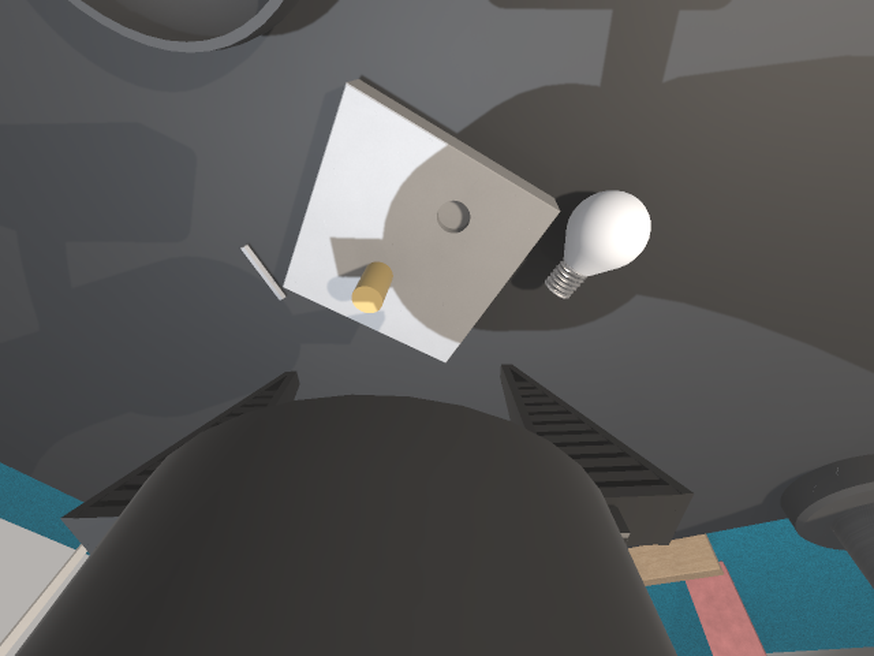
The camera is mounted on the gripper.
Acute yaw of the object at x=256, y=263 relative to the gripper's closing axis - 68°
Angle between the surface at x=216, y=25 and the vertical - 23°
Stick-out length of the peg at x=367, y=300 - 22 millimeters
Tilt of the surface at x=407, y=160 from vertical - 90°
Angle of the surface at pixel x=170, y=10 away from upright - 24°
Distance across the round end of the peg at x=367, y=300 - 13 millimeters
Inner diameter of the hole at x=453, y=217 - 14 millimeters
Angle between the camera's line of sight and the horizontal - 53°
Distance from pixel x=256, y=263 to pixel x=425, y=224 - 97 millimeters
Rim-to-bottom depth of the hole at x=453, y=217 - 5 millimeters
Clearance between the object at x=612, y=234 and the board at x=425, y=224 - 6 millimeters
